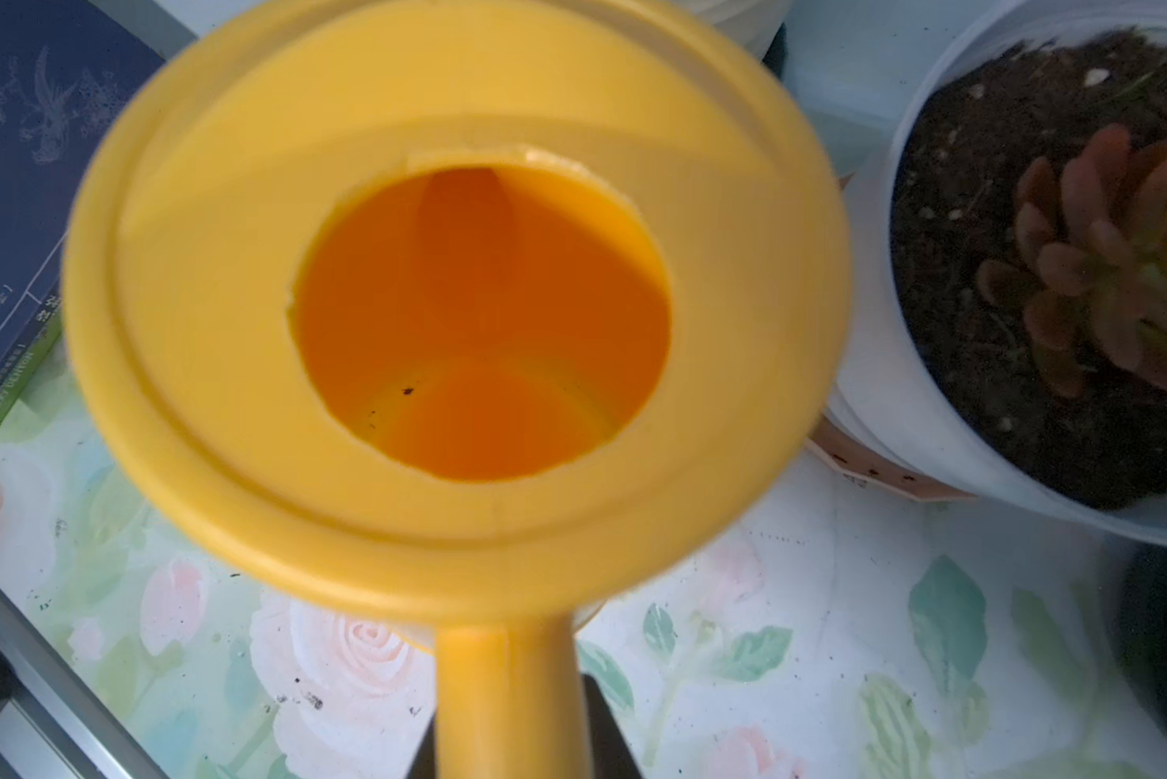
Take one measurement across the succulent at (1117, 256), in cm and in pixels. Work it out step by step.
Real size ≈ 5.8 cm
Opposite edges: (1117, 124), (1117, 366)
Size in the image = 366 - 124 = 242 px
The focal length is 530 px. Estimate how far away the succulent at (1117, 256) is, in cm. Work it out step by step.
Depth = focal length * real size / size in the image = 530 * 5.8 / 242 = 12.7 cm
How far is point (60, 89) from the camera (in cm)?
24.6
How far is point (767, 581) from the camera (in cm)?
23.4
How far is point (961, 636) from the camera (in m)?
0.225
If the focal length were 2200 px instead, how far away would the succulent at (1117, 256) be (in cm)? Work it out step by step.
Depth = focal length * real size / size in the image = 2200 * 5.8 / 242 = 52.7 cm
